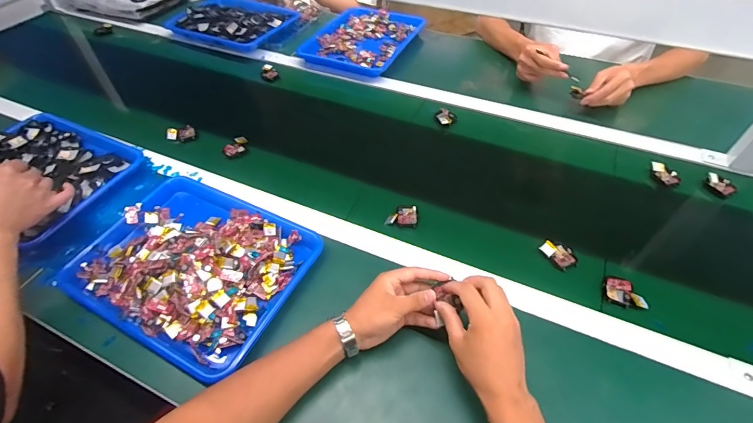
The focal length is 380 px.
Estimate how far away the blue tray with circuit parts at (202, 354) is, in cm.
56.3
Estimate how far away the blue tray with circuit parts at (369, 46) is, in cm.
103.5
